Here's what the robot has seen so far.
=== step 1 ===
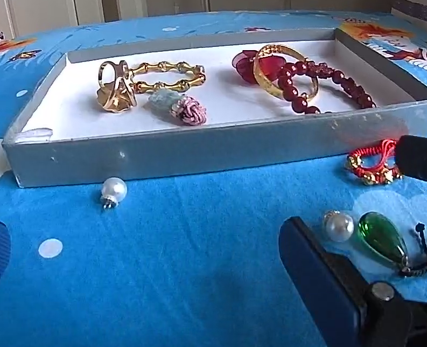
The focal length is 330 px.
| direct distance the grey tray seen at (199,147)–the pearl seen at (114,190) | 5.1 cm |
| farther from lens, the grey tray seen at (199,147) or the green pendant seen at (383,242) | the grey tray |
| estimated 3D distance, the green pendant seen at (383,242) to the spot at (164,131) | 12.3 cm |
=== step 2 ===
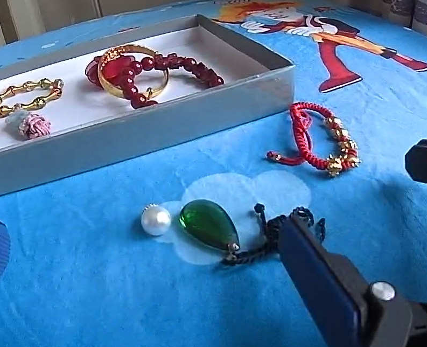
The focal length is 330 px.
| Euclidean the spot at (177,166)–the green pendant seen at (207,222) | 5.2 cm |
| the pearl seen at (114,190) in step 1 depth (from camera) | 16.6 cm |
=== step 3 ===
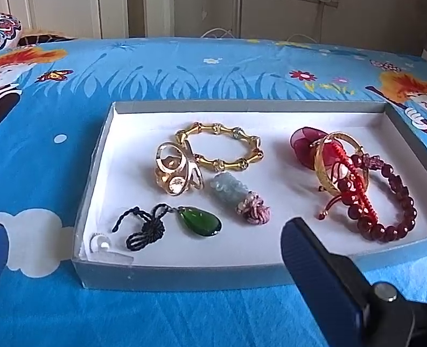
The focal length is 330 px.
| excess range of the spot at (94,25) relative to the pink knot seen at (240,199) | 56.9 cm |
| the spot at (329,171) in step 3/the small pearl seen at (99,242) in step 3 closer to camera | the small pearl seen at (99,242) in step 3 |
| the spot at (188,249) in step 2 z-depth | 14.6 cm |
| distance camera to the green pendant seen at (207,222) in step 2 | 14.8 cm |
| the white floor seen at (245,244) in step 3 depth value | 22.0 cm |
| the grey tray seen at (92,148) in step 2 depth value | 17.9 cm |
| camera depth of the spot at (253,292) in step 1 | 13.2 cm |
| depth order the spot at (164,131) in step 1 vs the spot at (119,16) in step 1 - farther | the spot at (119,16) in step 1 |
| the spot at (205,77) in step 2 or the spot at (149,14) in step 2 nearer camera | the spot at (205,77) in step 2 |
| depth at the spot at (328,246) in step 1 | 14.9 cm |
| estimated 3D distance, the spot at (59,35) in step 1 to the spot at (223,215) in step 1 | 41.8 cm |
